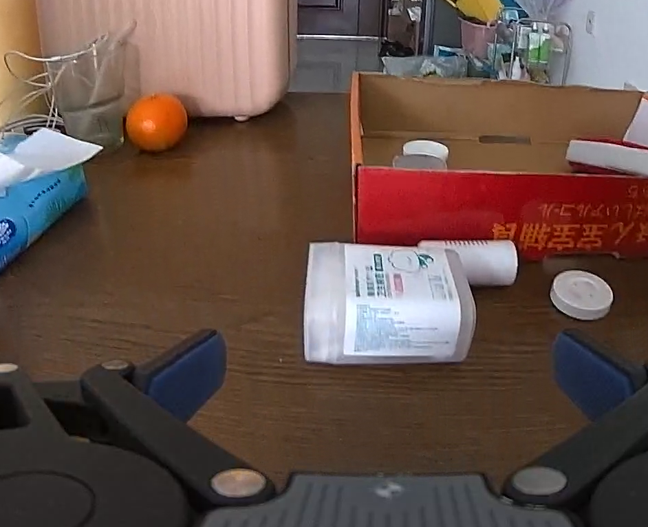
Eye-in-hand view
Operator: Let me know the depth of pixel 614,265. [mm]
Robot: Depth: 328 millimetres.
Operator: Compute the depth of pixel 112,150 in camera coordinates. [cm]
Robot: 51.0 centimetres, roughly.
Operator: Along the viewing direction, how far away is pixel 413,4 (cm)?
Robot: About 351.1 centimetres.
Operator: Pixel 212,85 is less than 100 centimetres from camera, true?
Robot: Yes.
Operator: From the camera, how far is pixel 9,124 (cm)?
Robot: 54.7 centimetres, roughly.
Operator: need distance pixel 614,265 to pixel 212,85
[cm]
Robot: Somewhere around 43.7 centimetres.
